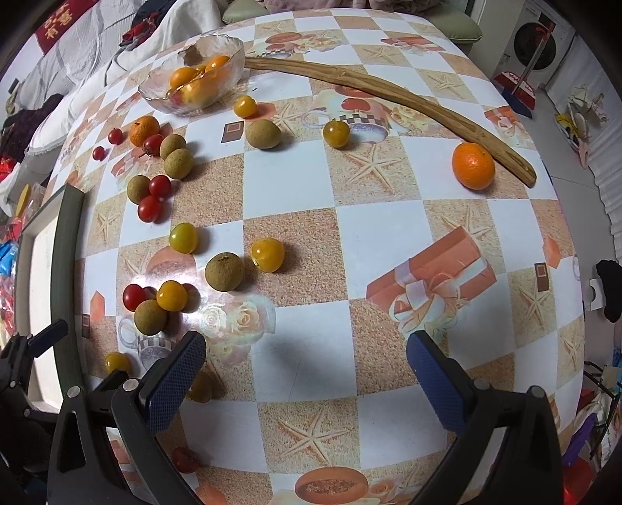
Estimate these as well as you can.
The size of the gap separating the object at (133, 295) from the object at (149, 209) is 5.2 centimeters.
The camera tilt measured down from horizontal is 74 degrees.
